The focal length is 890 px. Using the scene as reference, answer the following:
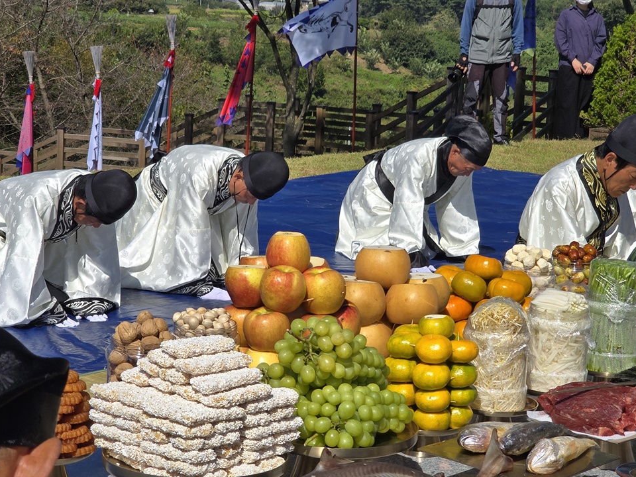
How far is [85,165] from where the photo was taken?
755 inches

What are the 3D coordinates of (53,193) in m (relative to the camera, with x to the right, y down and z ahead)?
(-1.48, -0.25, 5.00)

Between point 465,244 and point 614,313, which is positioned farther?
point 465,244

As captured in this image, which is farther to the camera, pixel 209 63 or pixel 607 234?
pixel 209 63

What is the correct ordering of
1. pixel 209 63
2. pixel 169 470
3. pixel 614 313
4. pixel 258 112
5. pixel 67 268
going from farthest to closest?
pixel 209 63, pixel 258 112, pixel 67 268, pixel 614 313, pixel 169 470

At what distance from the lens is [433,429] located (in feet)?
9.06

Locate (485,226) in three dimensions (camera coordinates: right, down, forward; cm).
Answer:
(157, -11, 828)

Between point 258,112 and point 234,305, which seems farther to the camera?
point 258,112

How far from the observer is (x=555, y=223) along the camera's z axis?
524 cm

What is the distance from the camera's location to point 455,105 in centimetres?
1459

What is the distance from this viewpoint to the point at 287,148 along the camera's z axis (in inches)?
756

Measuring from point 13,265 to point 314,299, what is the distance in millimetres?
2572

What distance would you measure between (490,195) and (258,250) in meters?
4.03

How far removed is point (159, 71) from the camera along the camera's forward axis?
23.1m

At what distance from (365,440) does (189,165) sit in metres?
3.73

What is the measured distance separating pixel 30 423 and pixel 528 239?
4.77m

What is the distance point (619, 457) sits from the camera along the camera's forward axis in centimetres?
264

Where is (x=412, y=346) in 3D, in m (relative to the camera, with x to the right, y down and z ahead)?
(0.30, 0.35, 2.84)

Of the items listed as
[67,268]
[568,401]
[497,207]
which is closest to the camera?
[568,401]

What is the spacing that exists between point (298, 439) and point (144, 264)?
3.65 metres

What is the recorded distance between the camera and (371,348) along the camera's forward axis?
2696 millimetres

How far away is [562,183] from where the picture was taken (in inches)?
207

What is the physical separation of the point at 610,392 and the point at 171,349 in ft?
4.80
